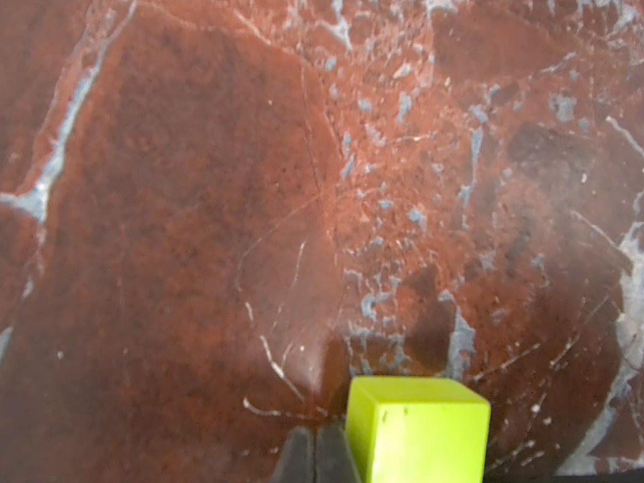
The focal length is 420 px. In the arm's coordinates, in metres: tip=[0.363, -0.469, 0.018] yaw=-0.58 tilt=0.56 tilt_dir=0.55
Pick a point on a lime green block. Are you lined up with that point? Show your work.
Lime green block: at (415, 429)
Going straight down, the gripper lands at: (310, 437)
Error right in the image ≈ 0.019 m
Error up in the image ≈ 0.007 m
Image right, in the arm's axes = (cos(yaw), sin(yaw)) = (cos(-0.58), sin(-0.58)) = (0.836, -0.548)
Image up, in the arm's axes = (-sin(yaw), cos(yaw)) = (0.548, 0.836)
Move = error right · image right + error up · image up = 0.019 · (0.836, -0.548) + 0.007 · (0.548, 0.836) = (0.020, -0.005) m
New position = tip + move = (0.363, -0.469) + (0.020, -0.005) = (0.383, -0.474) m
Length of the move = √(0.020² + (-0.005)²) = 0.021 m
Lined up (within 0.02 m)? 0.021 ≥ 0.02, so no
